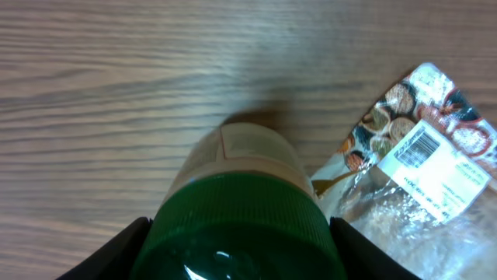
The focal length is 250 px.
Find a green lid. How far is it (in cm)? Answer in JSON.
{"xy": [238, 229], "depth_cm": 6.2}
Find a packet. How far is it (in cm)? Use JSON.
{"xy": [404, 181], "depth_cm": 17.0}
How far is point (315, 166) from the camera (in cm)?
17.5
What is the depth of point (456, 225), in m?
0.18
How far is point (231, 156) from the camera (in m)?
0.09
